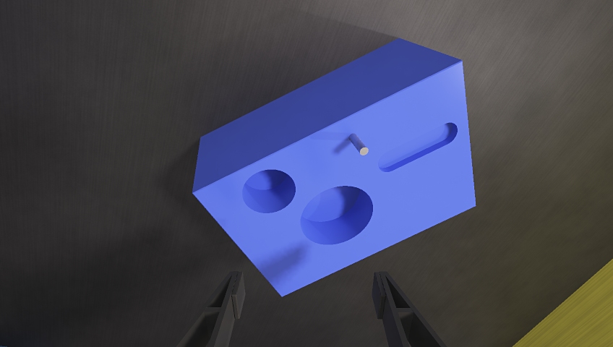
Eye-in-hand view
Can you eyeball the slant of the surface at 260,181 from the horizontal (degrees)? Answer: 0 degrees.
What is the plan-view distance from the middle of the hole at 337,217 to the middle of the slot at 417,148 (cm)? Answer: 6.3 cm.
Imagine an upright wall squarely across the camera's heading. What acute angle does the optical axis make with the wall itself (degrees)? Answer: 35 degrees.
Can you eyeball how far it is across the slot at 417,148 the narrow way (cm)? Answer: 1.4 cm.
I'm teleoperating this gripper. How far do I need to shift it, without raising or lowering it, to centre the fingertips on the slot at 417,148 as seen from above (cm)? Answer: 8.5 cm.
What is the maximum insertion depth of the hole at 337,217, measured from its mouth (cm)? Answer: 2.3 cm.
